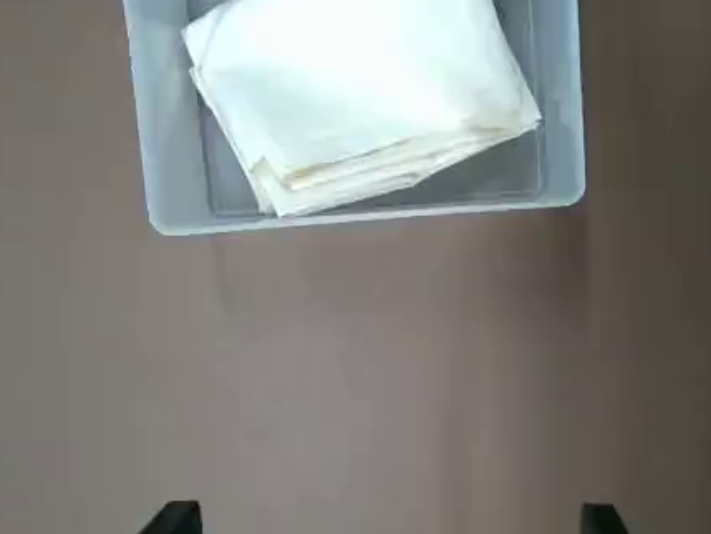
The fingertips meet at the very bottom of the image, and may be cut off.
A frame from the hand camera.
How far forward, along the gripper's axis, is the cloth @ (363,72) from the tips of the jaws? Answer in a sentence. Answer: Measured along the approach axis, the fingertips are short of the cloth @ (363,72) by 15.5 in.
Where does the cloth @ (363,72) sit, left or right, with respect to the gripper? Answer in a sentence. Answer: Aligning the TCP with the cloth @ (363,72) requires a shift to the left.
